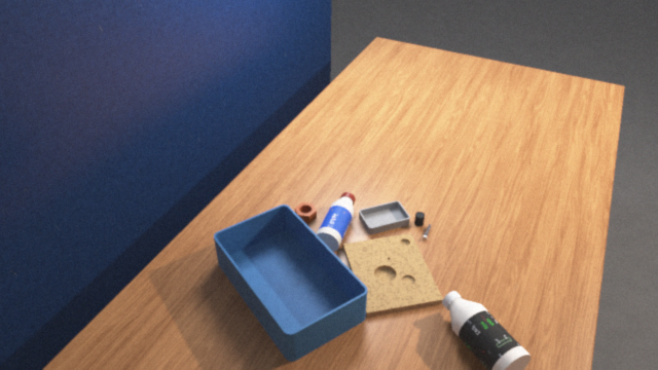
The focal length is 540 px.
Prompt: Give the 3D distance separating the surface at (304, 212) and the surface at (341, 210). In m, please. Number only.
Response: 0.097

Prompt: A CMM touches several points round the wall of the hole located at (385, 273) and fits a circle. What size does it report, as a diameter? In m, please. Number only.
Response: 0.039

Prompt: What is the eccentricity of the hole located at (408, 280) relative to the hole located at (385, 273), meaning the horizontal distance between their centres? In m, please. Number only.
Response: 0.042

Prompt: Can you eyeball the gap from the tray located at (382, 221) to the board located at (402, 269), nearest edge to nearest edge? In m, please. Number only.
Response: 0.022

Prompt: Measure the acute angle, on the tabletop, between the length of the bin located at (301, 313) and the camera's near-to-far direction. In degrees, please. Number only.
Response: 35

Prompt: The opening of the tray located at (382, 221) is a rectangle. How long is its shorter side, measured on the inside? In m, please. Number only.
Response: 0.052

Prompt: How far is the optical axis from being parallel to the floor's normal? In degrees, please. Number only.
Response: 51

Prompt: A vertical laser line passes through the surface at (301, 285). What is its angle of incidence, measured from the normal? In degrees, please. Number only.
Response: 0

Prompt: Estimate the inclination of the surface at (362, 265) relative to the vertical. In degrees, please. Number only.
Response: 90

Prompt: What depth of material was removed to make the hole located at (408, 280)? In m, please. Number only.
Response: 0.004

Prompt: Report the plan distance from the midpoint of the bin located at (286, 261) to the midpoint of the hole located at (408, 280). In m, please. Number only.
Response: 0.208

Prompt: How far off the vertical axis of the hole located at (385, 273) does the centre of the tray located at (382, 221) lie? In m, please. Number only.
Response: 0.149

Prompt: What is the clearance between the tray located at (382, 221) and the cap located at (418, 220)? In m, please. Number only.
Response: 0.010

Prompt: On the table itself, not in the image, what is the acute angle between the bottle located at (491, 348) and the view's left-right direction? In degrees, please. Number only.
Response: 61

